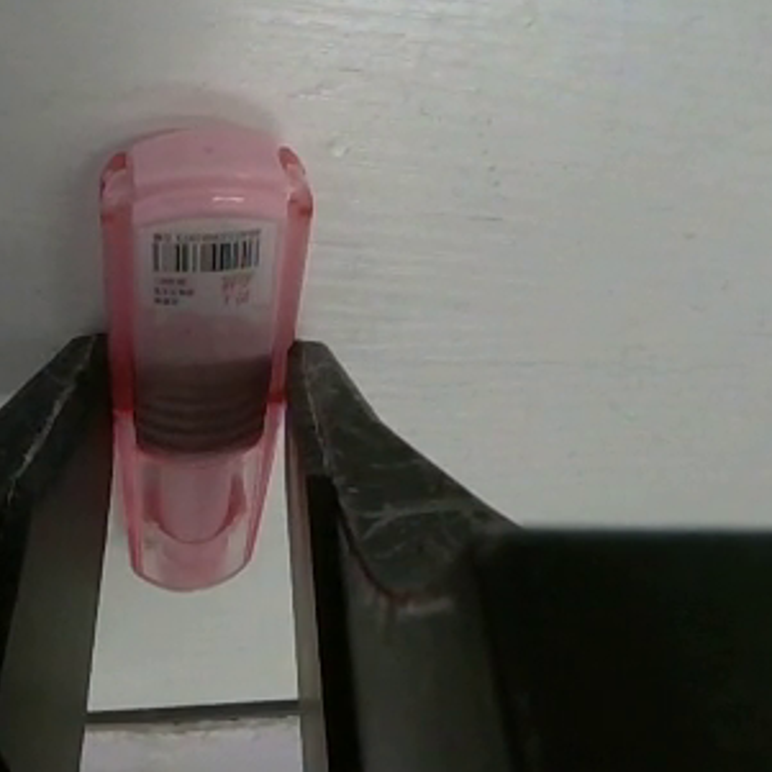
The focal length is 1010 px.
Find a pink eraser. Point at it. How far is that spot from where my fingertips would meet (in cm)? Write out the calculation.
Where the fingertips would meet: at (200, 361), depth ≈ 14.9 cm
Pink eraser: at (209, 206), depth ≈ 12.2 cm
Ahead = object depth − fingertip depth = 12.2 − 14.9 = -2.7 cm
Right of the fingertips ≈ 0.2 cm
Down from the fingertips ≈ -2.2 cm
Distance = √(ahead² + right² + down²) = √((-2.7)² + 0.2² + (-2.2)²) = 3.5 cm
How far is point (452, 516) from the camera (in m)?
0.08
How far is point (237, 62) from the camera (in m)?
0.13
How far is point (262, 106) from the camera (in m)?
0.13
